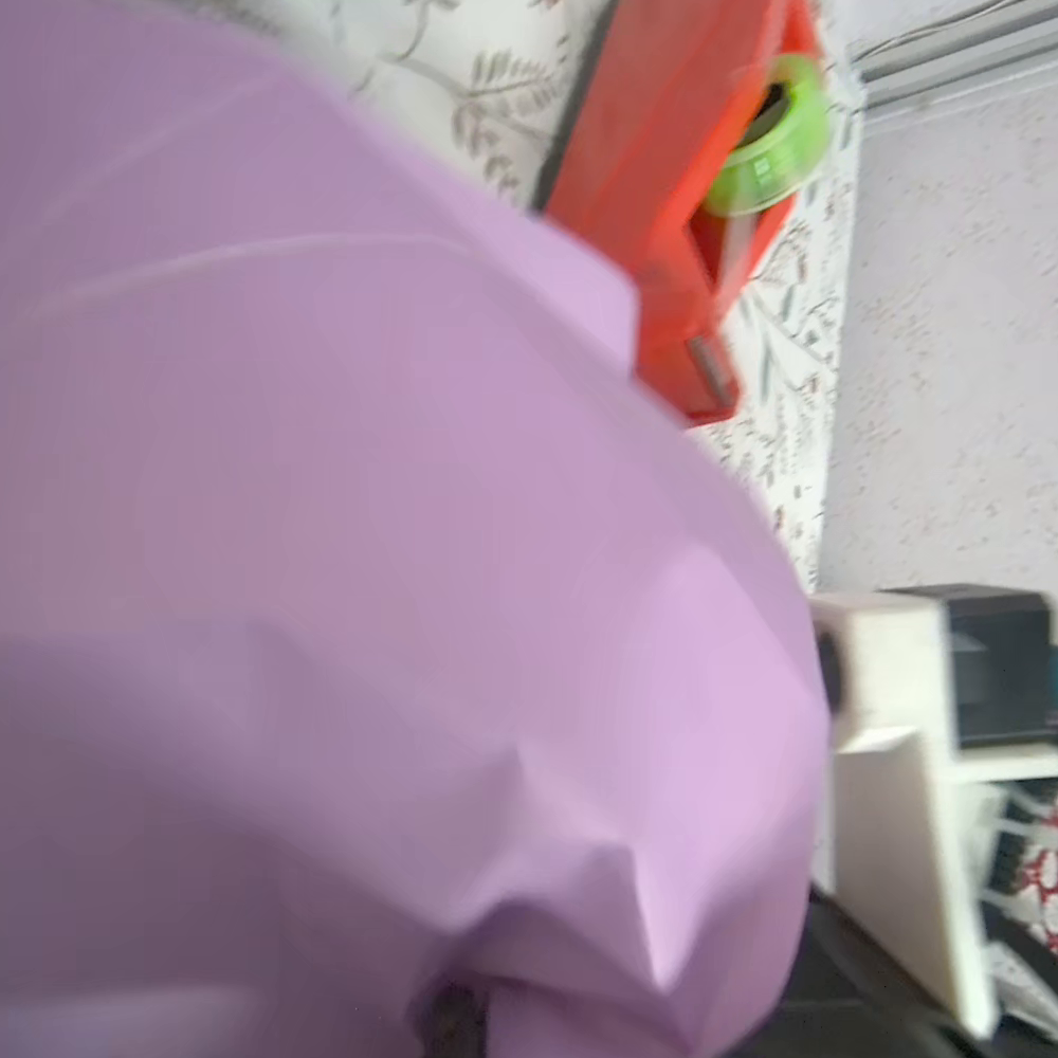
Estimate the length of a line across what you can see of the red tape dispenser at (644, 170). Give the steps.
True size ≈ 7.9 cm
Endpoints: (566, 144), (784, 218)
Size in the image = sqrt((784 - 566)^2 + (218 - 144)^2) = 230 px
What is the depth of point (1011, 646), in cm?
14.1
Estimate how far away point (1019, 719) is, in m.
0.14
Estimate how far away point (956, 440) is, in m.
0.55
